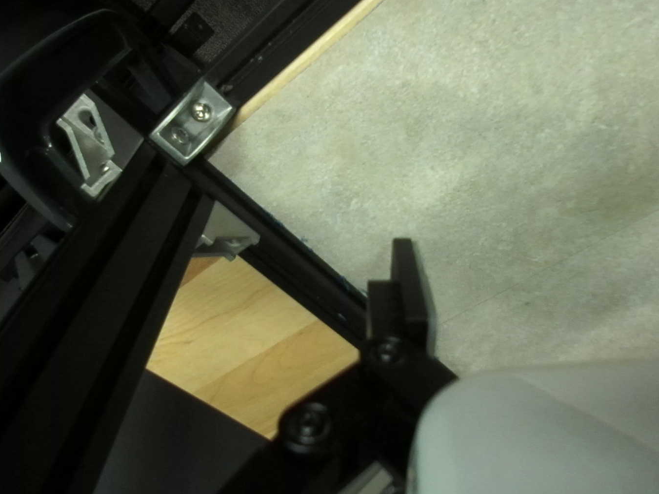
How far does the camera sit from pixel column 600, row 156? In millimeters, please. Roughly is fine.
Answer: It's about 242 millimeters away.
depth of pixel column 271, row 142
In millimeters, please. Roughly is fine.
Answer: 244 millimeters, roughly.
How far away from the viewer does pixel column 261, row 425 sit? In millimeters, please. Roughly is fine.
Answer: The depth is 394 millimeters.
